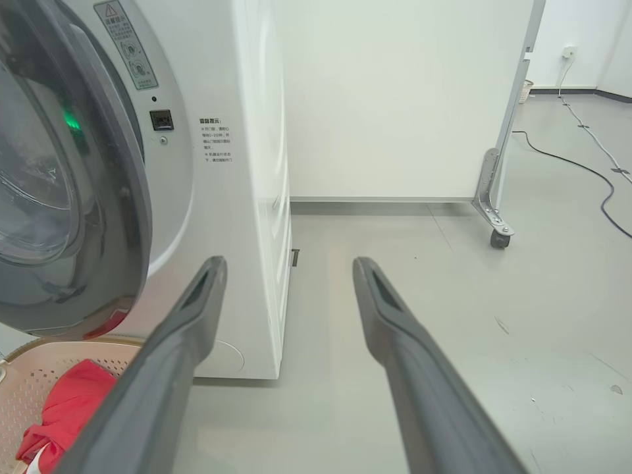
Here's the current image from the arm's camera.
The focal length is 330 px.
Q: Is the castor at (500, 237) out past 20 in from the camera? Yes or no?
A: Yes
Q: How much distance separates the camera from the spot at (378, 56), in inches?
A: 30.9 in from the camera.
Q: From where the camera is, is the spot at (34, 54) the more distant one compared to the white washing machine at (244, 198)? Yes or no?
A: No
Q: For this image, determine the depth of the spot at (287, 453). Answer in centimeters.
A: It's 46.6 cm away.
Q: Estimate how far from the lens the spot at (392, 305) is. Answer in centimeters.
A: The depth is 8.7 cm.
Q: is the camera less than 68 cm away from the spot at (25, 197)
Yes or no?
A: Yes
